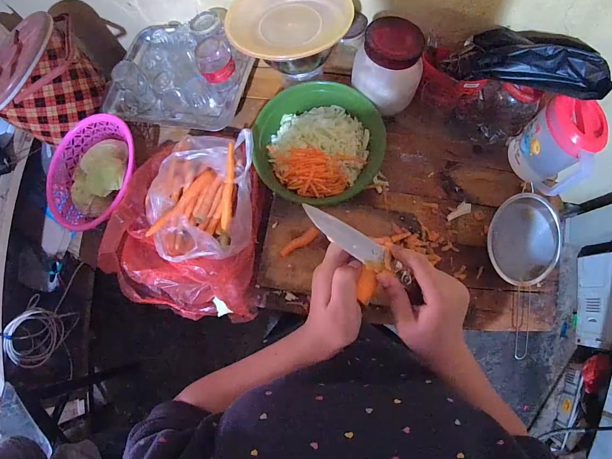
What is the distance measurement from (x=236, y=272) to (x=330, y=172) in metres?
0.25

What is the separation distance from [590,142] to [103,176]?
0.89 meters

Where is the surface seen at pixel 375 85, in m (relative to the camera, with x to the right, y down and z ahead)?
(0.122, -0.261, 0.560)

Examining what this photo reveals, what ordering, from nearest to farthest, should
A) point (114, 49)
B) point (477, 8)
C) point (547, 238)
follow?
point (477, 8)
point (547, 238)
point (114, 49)

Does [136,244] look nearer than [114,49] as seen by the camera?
Yes

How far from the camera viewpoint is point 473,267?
1.950 feet

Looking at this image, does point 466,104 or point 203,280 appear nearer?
point 203,280

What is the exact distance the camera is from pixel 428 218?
2.021 feet

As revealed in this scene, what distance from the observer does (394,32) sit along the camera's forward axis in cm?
47.1

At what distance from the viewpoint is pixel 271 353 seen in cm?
34.1

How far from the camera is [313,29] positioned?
506mm

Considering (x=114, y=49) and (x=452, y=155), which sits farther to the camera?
(x=114, y=49)

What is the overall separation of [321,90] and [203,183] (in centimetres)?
28.2

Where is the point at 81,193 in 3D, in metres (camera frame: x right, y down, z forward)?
(-0.494, -0.066, 0.606)

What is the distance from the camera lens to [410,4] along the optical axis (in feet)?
1.70

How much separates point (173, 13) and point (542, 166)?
3.017 feet

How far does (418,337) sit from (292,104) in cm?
48.0

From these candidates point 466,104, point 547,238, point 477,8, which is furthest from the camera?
point 466,104

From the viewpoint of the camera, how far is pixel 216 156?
0.63 meters

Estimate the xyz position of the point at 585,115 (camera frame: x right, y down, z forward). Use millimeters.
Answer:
(456, -185, 385)

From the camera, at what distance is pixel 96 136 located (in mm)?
670

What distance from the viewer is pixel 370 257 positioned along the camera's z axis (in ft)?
1.01

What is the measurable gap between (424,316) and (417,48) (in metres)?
0.43
